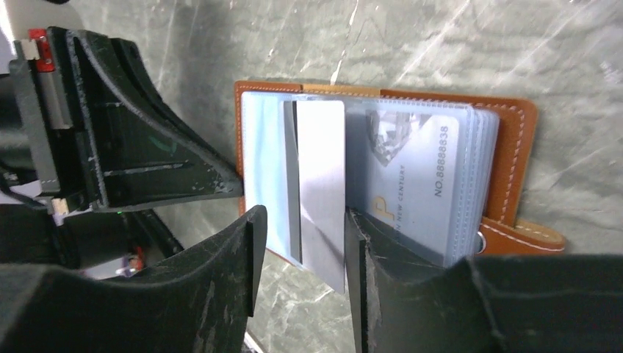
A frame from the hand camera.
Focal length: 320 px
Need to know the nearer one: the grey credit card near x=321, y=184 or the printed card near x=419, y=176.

printed card

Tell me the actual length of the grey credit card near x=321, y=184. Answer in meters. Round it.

0.09

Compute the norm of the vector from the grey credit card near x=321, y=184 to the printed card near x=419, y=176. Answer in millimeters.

50

